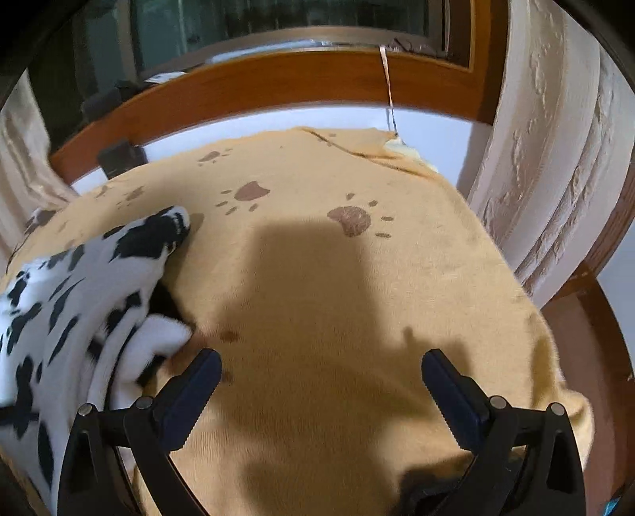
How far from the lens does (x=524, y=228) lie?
386 millimetres

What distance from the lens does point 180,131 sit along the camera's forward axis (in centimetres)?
36.5

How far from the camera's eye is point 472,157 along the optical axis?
0.406m

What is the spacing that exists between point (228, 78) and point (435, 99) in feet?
1.203

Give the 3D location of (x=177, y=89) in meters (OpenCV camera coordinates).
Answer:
(-0.259, -0.342, 0.291)

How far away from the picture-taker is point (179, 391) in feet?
0.241

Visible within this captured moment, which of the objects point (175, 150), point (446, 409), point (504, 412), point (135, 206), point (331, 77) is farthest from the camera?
point (175, 150)

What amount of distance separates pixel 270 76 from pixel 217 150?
0.546 feet

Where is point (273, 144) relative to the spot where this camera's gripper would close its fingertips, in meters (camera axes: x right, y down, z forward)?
(-0.059, -0.204, 0.145)

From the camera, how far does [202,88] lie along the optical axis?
0.301 meters

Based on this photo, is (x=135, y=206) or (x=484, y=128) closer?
(x=135, y=206)

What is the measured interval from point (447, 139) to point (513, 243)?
27.6 centimetres

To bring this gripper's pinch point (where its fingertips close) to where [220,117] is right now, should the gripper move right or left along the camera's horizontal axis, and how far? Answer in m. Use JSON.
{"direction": "left", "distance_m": 0.183}

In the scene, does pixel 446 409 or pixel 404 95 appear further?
pixel 404 95

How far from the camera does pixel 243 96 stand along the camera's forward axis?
0.328 m

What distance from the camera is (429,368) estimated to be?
9.2 centimetres

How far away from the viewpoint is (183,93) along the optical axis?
11.82 inches

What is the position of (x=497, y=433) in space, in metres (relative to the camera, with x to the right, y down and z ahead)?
(0.052, 0.046, 0.047)

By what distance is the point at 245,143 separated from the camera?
29.0 cm

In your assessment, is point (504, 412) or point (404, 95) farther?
point (404, 95)

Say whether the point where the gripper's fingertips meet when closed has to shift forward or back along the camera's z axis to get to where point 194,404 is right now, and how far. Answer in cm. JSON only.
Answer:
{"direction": "back", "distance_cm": 5.1}

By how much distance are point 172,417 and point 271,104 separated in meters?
0.454

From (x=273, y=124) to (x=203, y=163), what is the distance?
0.597 feet

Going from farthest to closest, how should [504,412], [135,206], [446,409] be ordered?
1. [135,206]
2. [446,409]
3. [504,412]

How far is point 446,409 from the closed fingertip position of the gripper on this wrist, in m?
0.073

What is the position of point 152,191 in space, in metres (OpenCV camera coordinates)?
(-0.214, -0.111, 0.249)

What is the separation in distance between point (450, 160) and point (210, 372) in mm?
545
